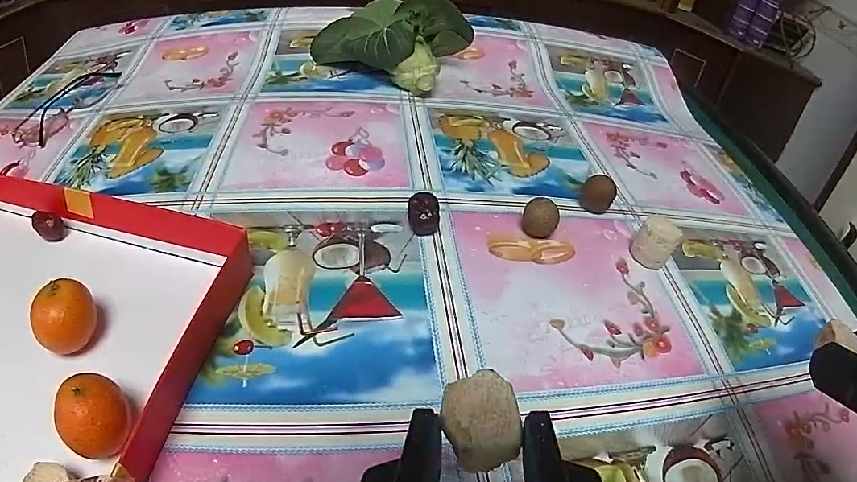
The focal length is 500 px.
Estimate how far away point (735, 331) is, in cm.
27.4
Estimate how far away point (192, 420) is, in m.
0.173
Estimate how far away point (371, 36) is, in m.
0.382
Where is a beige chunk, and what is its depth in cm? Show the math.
Location: (479, 407)
Edges: (464, 378), (501, 464)
Apparent size = sqrt((501 - 464)**2 + (464 - 378)**2) = 94 px
Real size ~ 2.4 cm
Depth = focal length * real size / apparent size = 500 * 2.4 / 94 = 12.8 cm
